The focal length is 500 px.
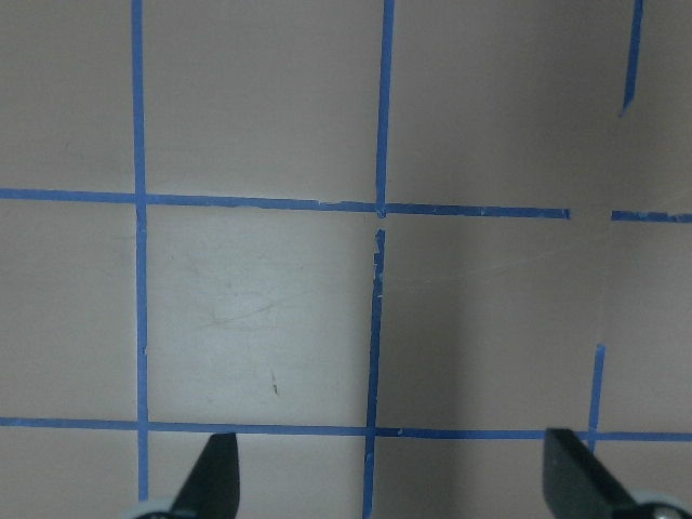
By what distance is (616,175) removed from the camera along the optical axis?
0.50 meters

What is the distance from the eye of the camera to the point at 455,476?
21.38 inches

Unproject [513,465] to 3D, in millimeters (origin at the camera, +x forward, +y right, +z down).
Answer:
(543, 178, 221)

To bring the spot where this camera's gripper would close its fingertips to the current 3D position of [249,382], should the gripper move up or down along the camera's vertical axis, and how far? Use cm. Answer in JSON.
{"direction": "down", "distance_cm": 6.9}

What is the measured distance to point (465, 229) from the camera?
508 millimetres

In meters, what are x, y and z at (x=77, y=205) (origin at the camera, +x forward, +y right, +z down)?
(0.496, -0.269, -0.055)

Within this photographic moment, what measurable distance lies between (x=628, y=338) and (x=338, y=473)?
338 millimetres

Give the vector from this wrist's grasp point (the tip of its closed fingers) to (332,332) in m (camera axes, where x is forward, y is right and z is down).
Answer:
(0.359, -0.029, 0.016)

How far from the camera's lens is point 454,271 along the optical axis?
0.51 metres

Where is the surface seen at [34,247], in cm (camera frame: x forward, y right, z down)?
(50.1, -31.5, -1.5)

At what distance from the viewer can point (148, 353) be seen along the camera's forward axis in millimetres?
518

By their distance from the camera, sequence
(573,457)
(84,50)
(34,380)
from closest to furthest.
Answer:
(573,457) < (84,50) < (34,380)

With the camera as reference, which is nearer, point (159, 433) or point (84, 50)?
point (84, 50)

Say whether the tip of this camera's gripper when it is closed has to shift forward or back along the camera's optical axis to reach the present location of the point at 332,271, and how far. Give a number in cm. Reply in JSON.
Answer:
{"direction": "forward", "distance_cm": 35.1}

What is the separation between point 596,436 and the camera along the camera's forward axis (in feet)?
1.77

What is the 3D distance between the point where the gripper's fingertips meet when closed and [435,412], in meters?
0.40

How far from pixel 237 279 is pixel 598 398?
1.317 feet

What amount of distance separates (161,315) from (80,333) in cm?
8.5

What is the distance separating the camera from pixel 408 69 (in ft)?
1.60

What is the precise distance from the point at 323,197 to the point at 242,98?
123 mm

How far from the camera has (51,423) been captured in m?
0.53

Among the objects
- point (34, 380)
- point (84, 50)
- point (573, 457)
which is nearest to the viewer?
point (573, 457)

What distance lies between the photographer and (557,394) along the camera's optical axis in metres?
0.53

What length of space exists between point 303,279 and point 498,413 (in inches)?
9.95

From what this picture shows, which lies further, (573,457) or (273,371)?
(273,371)

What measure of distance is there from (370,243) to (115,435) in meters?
0.34

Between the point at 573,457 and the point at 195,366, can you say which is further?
the point at 195,366
